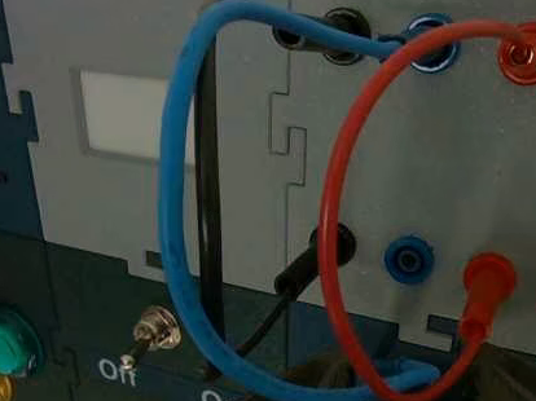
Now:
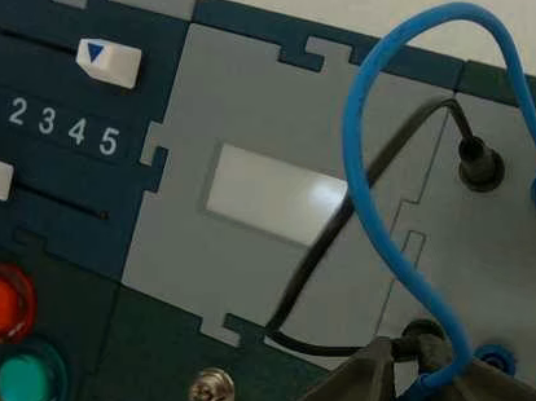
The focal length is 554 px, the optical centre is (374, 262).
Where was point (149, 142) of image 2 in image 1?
[10, 88]
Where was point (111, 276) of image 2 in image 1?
[33, 235]
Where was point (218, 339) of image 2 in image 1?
[147, 278]
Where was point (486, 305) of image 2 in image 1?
[388, 194]
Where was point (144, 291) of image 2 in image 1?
[66, 244]
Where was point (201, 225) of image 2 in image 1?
[90, 166]
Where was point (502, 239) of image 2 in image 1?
[388, 115]
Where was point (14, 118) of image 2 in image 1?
out of view
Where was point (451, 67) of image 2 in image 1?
out of view
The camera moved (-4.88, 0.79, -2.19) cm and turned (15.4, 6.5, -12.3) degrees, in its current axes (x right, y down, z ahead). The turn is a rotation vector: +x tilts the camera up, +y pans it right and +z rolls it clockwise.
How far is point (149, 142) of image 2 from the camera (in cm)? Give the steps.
Same point in image 1: (10, 88)
Lens distortion: small
Without the rotation = (10, 88) rotated by (-15.4, -6.5, 12.3) degrees = (-27, 154)
Disparity in x = -27 - 149 = -176 px
Pixels from centre = -27 - 374 = -401 px
Depth = (focal length * move right - pixels from centre * move ahead) / disparity = (554 * (-4.88) - (-401) * (-2.19)) / (-176) = (-2703.52 - 878.19) / (-176) = -3581.71 / (-176) = 20.4 cm
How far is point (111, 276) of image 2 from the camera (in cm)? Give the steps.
Same point in image 1: (33, 235)
Lens distortion: small
Without the rotation = (33, 235) rotated by (-15.4, -6.5, 12.3) degrees = (-64, 302)
Disparity in x = -64 - 111 = -175 px
Pixels from centre = -64 - 374 = -438 px
Depth = (focal length * move right - pixels from centre * move ahead) / disparity = (554 * (-4.88) - (-438) * (-2.19)) / (-175) = (-2703.52 - 959.22) / (-175) = -3662.74 / (-175) = 20.9 cm
